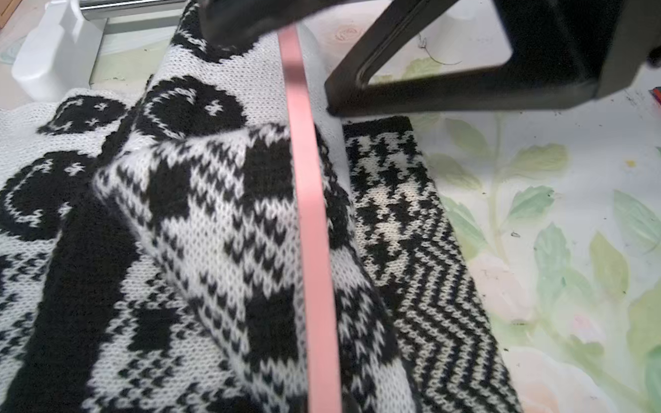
**Question:** depth check: the raised scarf at (219, 220) beyond the surface at (55, 10)? True or false?
**Answer:** False.

**Question:** Guess how far the surface at (625, 260) is from the lens.
**Answer:** 21 cm.

**Question:** How far would I have to move to get from the surface at (336, 393) to the surface at (209, 180) in a straight line?
**Answer:** 8 cm.

**Question:** The surface at (648, 110) to the raised scarf at (219, 220), how far?
**Answer:** 36 cm.

**Question:** I'd like the distance from the camera to the surface at (209, 180).
**Answer:** 12 cm.

**Question:** How far does the surface at (77, 80) lie from the point of view of this shot?
**Answer:** 29 cm.

**Question:** So how far away from us is the surface at (648, 110) in this picture?
**Answer:** 29 cm.

**Question:** Estimate how far from the lens the surface at (165, 160) is.
**Answer:** 13 cm.

